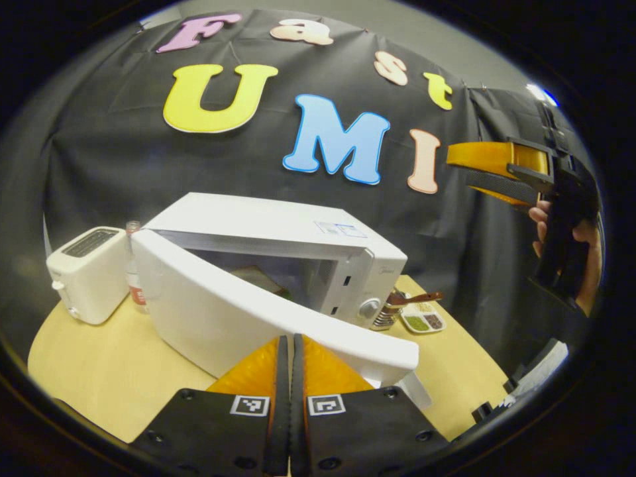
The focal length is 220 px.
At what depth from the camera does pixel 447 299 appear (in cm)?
100.0

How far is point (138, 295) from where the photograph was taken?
0.325m

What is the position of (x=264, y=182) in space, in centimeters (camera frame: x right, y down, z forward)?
(-16.7, -20.3, 63.2)

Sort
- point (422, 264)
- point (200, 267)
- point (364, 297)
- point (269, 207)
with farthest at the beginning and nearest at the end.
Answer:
point (422, 264)
point (269, 207)
point (364, 297)
point (200, 267)

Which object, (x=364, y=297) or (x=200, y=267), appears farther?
(x=364, y=297)

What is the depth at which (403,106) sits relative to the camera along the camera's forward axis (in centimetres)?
64.7

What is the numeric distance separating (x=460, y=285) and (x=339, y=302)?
3.093 feet

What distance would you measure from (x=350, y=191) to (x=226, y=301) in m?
0.673

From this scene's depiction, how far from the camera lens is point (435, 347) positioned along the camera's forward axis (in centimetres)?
46.8

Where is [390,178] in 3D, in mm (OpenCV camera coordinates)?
(291, -265, 772)

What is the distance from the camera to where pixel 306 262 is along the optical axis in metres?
0.529

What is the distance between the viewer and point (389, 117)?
2.162 feet

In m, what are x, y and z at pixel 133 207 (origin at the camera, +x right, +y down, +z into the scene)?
(-0.558, -0.117, 0.459)

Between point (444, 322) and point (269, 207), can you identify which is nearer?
point (269, 207)

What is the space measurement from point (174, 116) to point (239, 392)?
2.357 ft

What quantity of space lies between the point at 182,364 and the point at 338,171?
0.763 m

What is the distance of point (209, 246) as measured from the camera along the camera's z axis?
0.277 m

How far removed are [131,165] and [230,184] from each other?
0.341 m

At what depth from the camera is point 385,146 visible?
0.704 m

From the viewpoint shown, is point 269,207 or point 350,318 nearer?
point 350,318

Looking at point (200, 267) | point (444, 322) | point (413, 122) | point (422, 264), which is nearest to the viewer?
point (200, 267)

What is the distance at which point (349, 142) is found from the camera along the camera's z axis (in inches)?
26.14

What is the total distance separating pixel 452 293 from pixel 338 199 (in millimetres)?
900
